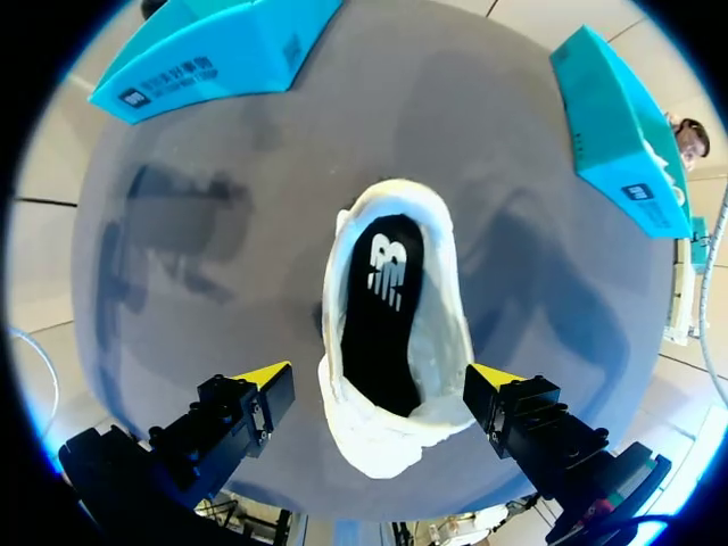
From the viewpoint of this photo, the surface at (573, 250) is 25.0 centimeters away.
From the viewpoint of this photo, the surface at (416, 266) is 18.9 centimeters away.
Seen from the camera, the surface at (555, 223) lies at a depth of 24.5 centimeters.
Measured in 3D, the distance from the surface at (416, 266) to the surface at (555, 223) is 21.6 centimeters.
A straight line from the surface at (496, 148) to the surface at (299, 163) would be 22.5 centimeters long.
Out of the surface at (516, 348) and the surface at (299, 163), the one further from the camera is the surface at (516, 348).
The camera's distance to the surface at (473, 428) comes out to 25.9 centimeters.
